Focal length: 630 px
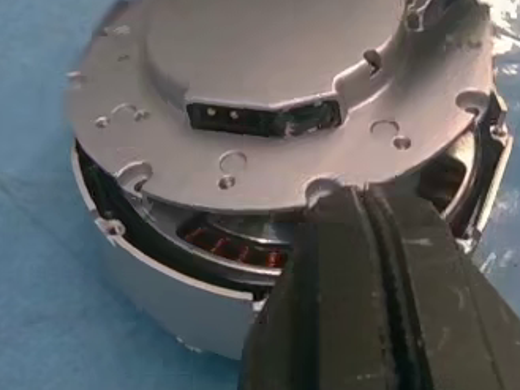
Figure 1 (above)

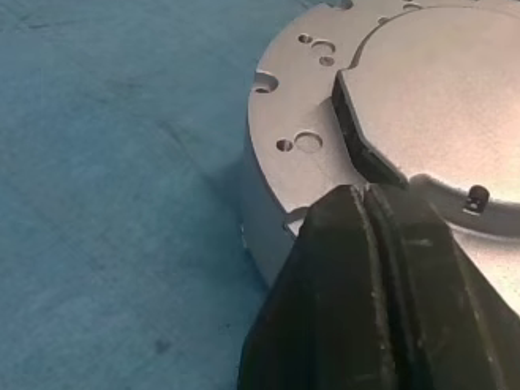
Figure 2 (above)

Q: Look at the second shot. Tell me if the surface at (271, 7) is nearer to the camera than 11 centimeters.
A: Nope.
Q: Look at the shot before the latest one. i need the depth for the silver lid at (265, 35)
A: About 11.4 centimeters.
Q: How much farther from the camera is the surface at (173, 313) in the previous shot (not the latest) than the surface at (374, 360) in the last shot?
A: 5.6 centimeters.
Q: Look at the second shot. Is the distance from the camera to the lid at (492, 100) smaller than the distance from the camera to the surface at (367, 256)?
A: Nope.
